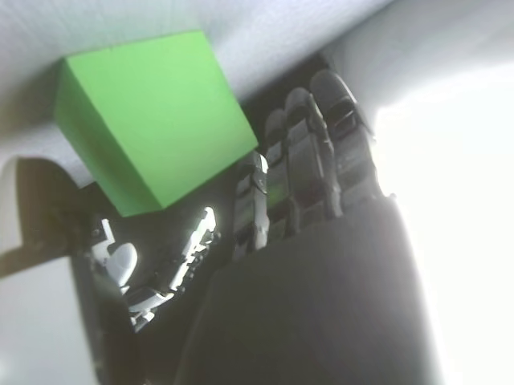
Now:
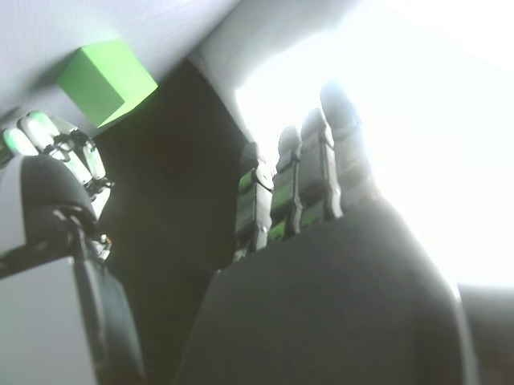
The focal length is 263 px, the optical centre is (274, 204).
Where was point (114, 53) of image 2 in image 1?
[167, 63]
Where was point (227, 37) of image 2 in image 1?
[396, 26]
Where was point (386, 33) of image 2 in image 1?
out of view
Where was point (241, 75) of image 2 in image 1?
[398, 90]
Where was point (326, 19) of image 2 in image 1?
out of view
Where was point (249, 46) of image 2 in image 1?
[433, 46]
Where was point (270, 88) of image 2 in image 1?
[446, 119]
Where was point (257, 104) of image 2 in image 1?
[409, 136]
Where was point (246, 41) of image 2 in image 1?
[430, 36]
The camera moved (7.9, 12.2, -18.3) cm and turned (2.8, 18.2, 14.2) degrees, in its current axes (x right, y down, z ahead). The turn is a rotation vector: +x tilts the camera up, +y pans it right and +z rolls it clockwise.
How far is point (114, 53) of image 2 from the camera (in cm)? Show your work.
In image 1: (167, 63)
Lens distortion: small
Corrected for the turn = (167, 63) rotated by (-2.8, -18.2, -14.2) degrees = (16, 96)
Parallax in x = 16 - 114 = -98 px
Pixels from centre = 16 - 274 = -258 px
Depth = (focal length * move right - pixels from centre * move ahead) / parallax = (263 * 7.9 - (-258) * (-18.3)) / (-98) = (2077.7 - 4721.4) / (-98) = -2643.7 / (-98) = 27.0 cm
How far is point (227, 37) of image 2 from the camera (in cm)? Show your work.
In image 1: (396, 26)
Lens distortion: small
Corrected for the turn = (396, 26) rotated by (-2.8, -18.2, -14.2) degrees = (263, 42)
Parallax in x = 263 - 227 = 36 px
Pixels from centre = 263 - 274 = -11 px
Depth = (focal length * move right - pixels from centre * move ahead) / parallax = (263 * 7.9 - (-11) * (-18.3)) / 36 = (2077.7 - 201.3) / 36 = 1876.4 / 36 = 52.1 cm
